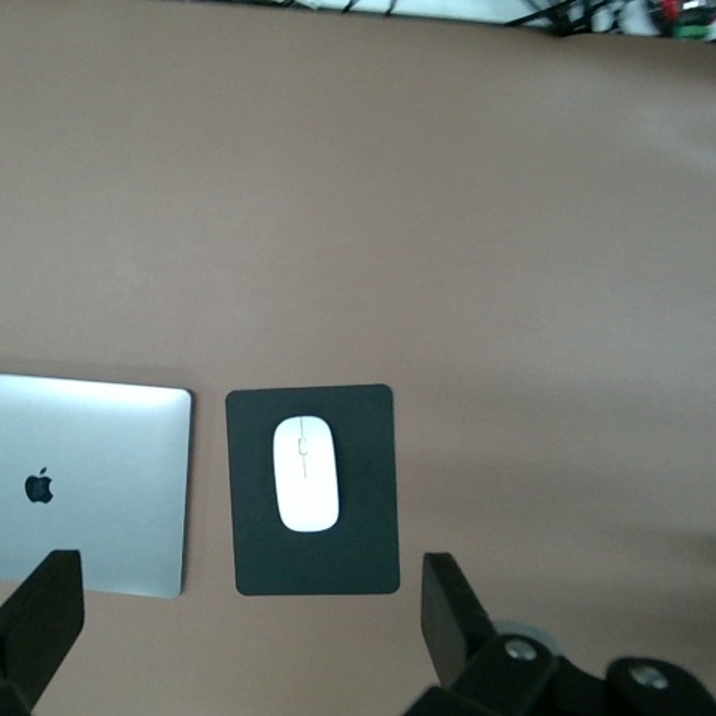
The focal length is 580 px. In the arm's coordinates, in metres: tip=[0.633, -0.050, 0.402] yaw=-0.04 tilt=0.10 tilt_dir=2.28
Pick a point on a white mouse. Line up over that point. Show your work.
White mouse: at (305, 461)
Spot straight below the gripper: (305, 422)
Offset right in the picture ~ -0.001 m
Offset up in the picture ~ -0.037 m
Picture right, in the arm's axes = (cos(yaw), sin(yaw)) = (cos(-0.04), sin(-0.04)) = (0.999, -0.040)
Picture up, in the arm's axes = (-sin(yaw), cos(yaw)) = (0.040, 0.999)
Move = offset right * picture right + offset up * picture up = -0.001 * (0.999, -0.040) + (-0.037) * (0.040, 0.999) = (-0.002, -0.037) m
New position = tip + move = (0.633, -0.050) + (-0.002, -0.037) = (0.631, -0.087) m
Distance to move = sqrt((-0.002)**2 + (-0.037)**2) = 0.037 m
Lined up already (within 0.02 m)? 0.037 >= 0.02, so no
